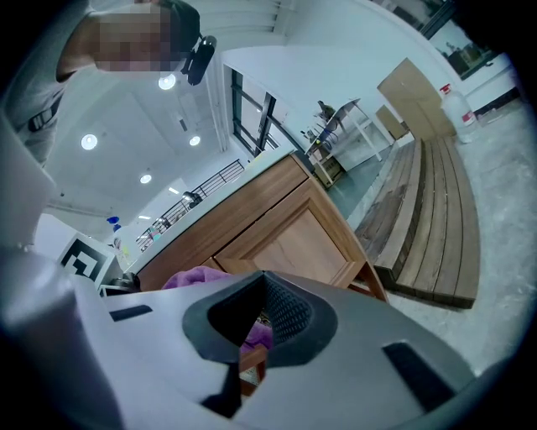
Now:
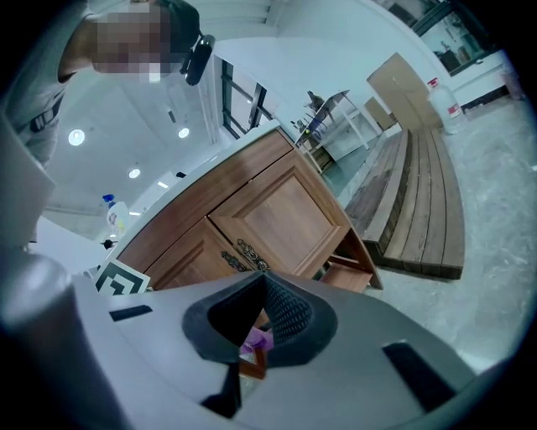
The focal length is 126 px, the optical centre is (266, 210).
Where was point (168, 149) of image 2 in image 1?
[179, 156]
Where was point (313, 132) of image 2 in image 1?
[323, 141]
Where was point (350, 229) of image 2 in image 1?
[365, 263]
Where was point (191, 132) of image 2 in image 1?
[202, 140]
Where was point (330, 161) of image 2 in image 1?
[341, 171]
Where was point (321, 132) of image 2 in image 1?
[332, 142]
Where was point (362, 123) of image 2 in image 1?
[373, 133]
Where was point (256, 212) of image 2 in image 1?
[266, 252]
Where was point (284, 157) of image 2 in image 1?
[299, 187]
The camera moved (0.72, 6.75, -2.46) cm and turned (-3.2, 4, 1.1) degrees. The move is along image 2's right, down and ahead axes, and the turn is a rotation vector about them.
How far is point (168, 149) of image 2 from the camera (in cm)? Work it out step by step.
In image 1: (179, 156)
Lens distortion: too large to triangulate
Depth ≈ 432.5 cm
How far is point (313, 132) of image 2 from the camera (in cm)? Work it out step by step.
In image 1: (323, 141)
Lens distortion: too large to triangulate
Depth ≈ 173.7 cm
